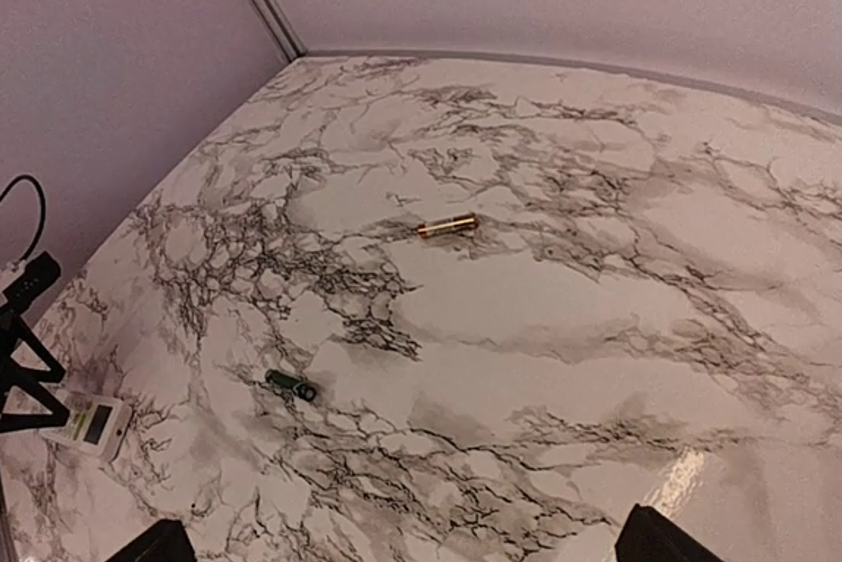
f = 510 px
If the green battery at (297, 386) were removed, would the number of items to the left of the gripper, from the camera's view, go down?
yes
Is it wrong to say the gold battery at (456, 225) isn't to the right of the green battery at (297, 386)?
yes
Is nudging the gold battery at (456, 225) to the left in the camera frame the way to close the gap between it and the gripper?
yes
